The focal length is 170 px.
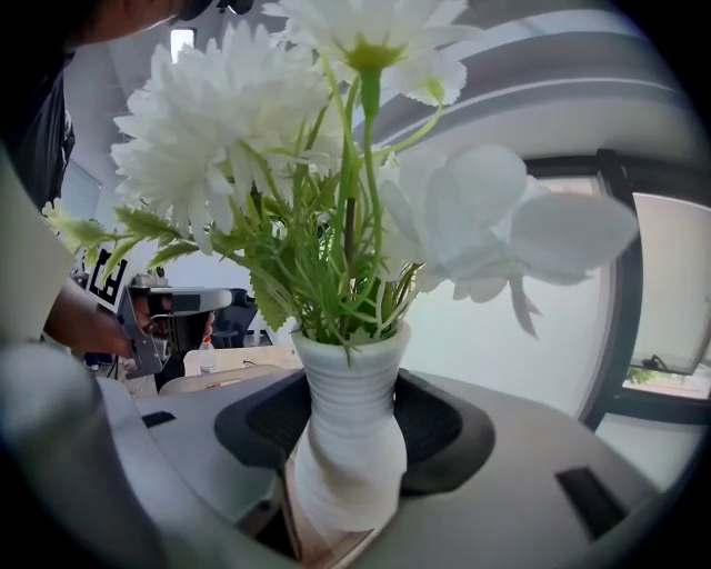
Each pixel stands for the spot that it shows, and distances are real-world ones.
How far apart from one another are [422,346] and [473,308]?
1.101 feet

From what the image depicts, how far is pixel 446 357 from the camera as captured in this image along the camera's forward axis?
0.73 metres

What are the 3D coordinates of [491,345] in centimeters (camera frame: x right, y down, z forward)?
(57.9, 24.8, 57.6)

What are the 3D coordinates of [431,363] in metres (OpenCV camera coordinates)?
(0.400, 0.404, 0.788)

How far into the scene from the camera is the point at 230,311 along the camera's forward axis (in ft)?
4.59

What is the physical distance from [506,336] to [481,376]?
0.21 m

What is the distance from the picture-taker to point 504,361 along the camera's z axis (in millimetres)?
522

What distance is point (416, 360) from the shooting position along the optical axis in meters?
0.87

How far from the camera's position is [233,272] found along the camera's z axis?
2.36 meters

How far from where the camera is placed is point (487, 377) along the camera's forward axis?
0.57m

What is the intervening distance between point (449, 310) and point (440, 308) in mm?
47

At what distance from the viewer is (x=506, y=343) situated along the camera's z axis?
531 mm

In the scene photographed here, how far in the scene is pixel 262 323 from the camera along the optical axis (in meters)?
2.52

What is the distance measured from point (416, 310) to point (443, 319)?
167 mm

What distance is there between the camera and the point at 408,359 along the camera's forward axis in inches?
35.62

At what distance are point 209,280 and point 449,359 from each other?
3120mm

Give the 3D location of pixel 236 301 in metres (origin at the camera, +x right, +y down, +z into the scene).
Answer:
(-1.120, 0.143, 1.389)
